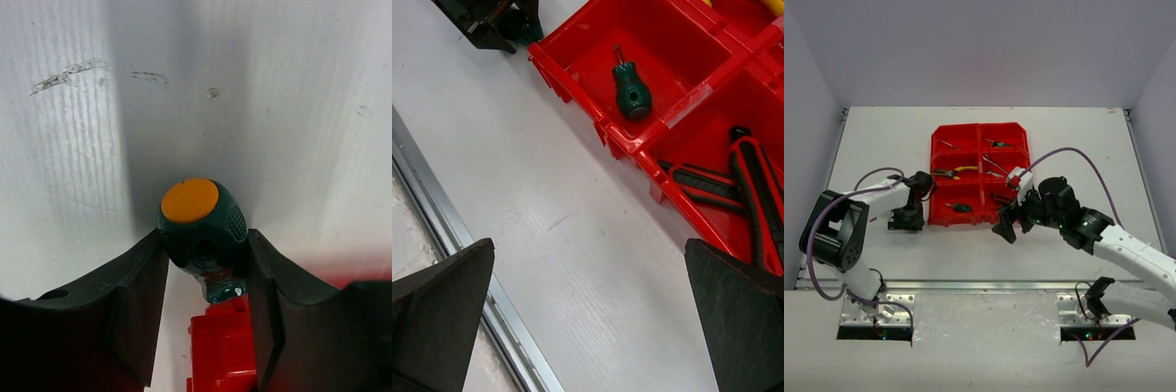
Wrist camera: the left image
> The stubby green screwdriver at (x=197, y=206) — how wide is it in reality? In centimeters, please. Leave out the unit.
3.4
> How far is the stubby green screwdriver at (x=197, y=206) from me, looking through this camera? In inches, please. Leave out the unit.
4.8
